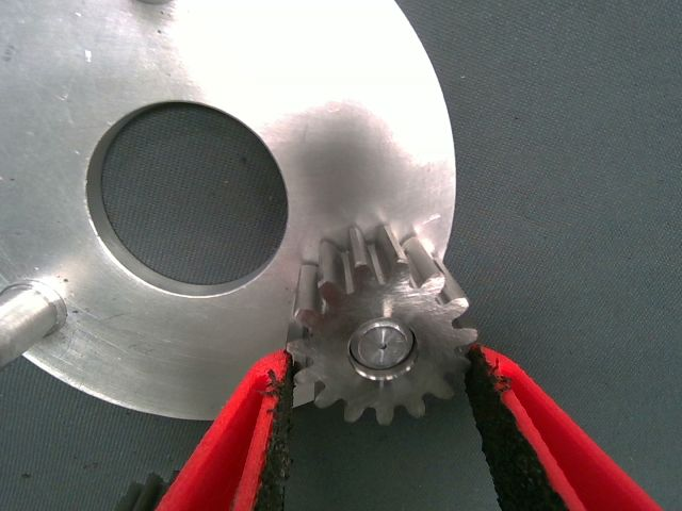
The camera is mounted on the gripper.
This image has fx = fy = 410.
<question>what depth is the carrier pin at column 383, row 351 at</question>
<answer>0.087 metres</answer>
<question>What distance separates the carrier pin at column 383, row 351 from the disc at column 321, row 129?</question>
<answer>0.052 metres</answer>
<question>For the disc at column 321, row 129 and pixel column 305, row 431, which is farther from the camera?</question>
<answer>pixel column 305, row 431</answer>
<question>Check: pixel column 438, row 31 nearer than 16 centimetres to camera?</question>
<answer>yes</answer>
